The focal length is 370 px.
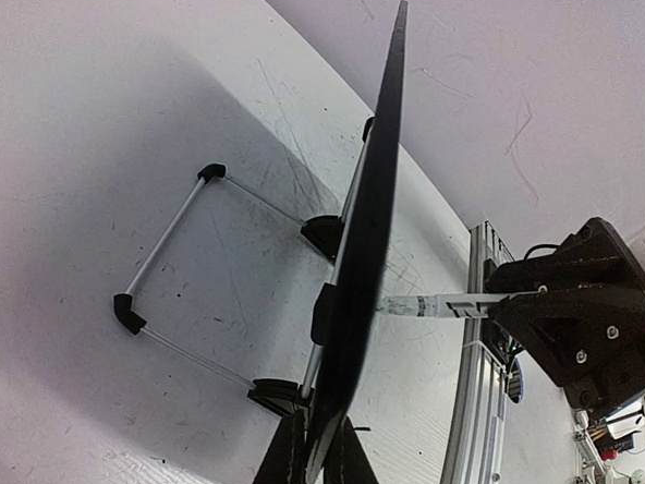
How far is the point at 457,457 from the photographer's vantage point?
0.336 metres

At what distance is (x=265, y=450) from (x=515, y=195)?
60.3 cm

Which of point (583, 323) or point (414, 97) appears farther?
point (414, 97)

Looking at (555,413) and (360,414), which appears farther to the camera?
(555,413)

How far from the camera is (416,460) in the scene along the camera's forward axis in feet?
0.999

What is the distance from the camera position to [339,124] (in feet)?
1.621

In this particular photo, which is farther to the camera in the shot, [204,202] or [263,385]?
[204,202]

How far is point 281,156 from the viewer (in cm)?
37.2

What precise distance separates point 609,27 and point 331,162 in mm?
505

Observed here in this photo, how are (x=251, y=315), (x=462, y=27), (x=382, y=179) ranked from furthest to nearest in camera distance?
(x=462, y=27)
(x=251, y=315)
(x=382, y=179)

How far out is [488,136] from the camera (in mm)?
580

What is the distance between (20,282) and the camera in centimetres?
15.8

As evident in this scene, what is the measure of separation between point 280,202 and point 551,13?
51.5 cm

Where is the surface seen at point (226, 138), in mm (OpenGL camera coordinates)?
(-89, 95, -326)

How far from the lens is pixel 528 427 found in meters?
0.477

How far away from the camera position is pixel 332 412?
0.209ft

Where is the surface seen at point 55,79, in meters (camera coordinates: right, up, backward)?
(-0.210, 0.128, -0.220)

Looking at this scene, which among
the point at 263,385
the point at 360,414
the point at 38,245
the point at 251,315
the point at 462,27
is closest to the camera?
the point at 38,245

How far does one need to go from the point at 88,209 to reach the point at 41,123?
79mm

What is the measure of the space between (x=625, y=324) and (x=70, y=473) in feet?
0.917

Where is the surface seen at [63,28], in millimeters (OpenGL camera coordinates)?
(-235, 193, -241)

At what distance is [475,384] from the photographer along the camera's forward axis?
416mm

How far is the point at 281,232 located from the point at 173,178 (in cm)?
10.4
